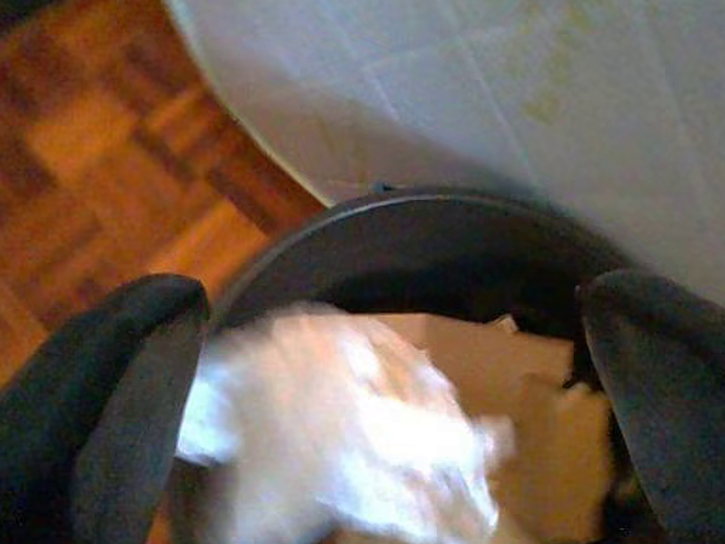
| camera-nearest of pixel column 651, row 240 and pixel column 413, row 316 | Pixel column 651, row 240. |
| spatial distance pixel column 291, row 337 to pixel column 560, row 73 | 18.6 cm. |
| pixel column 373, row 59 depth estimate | 34.1 cm. |
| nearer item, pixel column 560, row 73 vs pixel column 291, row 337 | Pixel column 560, row 73. |
